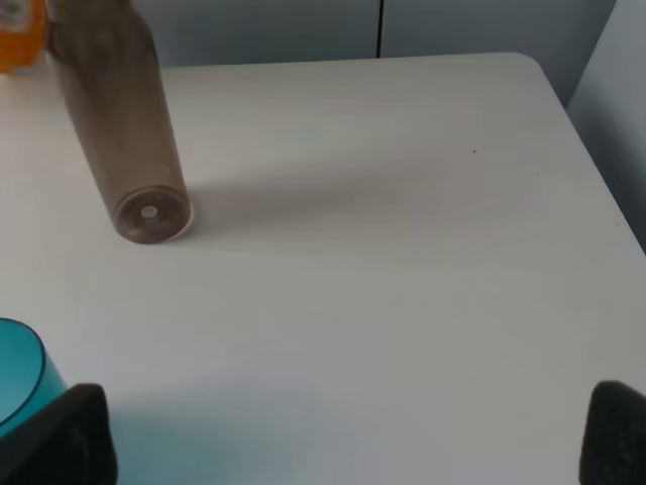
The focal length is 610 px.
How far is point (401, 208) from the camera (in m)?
0.519
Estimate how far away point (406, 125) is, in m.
0.593
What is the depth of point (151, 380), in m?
0.406
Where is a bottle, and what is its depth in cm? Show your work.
Location: (99, 40)
Edges: (76, 129), (165, 102)
Apparent span = √((165 − 76)² + (129 − 102)²) = 93 px
True span ≈ 5.8 cm
Distance = focal length × true span / apparent span = 610 × 5.8 / 93 = 38.0 cm
